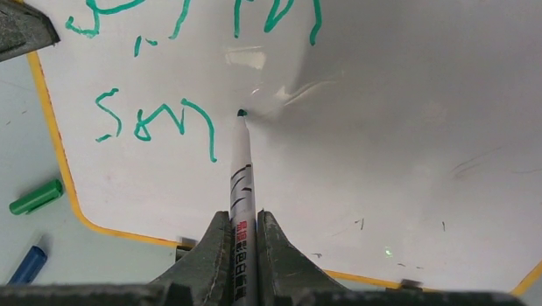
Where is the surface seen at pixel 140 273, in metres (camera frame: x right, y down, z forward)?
(-0.099, 0.091, 0.274)

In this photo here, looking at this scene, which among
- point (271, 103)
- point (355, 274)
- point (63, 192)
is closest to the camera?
point (271, 103)

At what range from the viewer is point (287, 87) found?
0.180 m

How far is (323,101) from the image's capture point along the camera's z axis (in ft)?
0.600

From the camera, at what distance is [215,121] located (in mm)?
196

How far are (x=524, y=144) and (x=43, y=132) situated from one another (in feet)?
1.054

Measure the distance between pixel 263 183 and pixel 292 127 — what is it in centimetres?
4.1

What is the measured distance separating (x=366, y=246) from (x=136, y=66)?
0.170 metres

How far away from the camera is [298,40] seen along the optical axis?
0.167 m

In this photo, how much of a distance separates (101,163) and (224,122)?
0.085 meters

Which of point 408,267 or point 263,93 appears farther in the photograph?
point 408,267

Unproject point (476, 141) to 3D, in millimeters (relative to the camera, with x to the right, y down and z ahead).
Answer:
(98, -5, 186)

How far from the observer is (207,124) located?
0.648 feet

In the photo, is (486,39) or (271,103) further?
(271,103)

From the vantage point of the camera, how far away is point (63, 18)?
6.75 inches

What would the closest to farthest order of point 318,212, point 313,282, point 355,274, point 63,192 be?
point 313,282 < point 318,212 < point 355,274 < point 63,192

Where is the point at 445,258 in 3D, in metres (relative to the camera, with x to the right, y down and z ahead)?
(0.107, 0.065, 0.233)

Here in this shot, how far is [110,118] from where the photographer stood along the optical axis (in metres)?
0.202

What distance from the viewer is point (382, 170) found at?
0.661ft

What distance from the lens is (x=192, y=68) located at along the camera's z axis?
18.0 centimetres

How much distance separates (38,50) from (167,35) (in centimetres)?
6.9

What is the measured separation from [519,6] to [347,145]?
0.288ft

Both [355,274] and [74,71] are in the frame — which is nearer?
[74,71]
